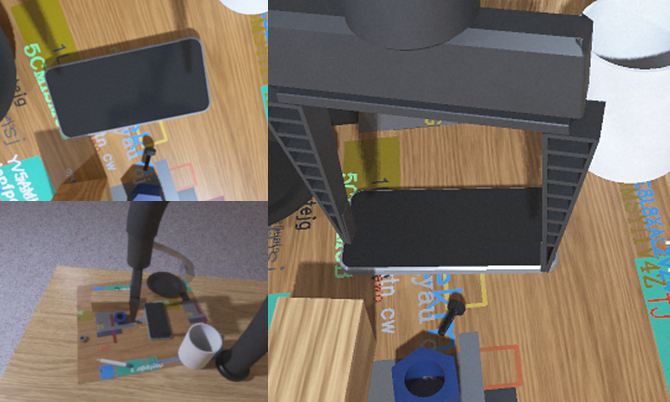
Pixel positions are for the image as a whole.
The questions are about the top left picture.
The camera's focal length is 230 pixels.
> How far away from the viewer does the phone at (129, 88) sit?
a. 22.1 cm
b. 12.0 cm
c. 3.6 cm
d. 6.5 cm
a
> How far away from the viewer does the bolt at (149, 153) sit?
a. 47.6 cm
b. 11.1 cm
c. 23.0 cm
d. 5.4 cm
c
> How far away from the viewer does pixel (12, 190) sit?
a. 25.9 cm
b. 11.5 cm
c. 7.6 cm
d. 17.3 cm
a
